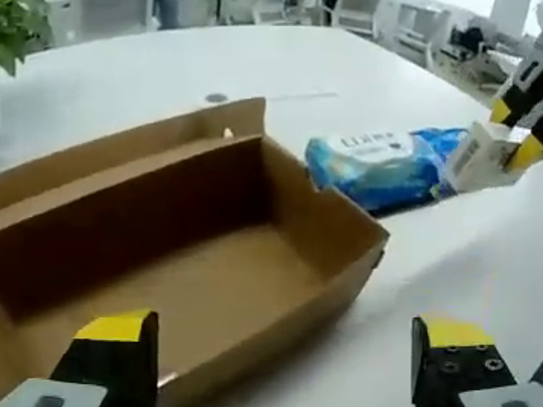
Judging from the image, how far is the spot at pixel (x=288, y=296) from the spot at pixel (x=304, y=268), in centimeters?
3.6 cm
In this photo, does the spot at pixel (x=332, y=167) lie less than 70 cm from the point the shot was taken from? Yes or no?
yes
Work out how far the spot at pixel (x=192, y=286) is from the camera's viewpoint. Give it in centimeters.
27.0 cm
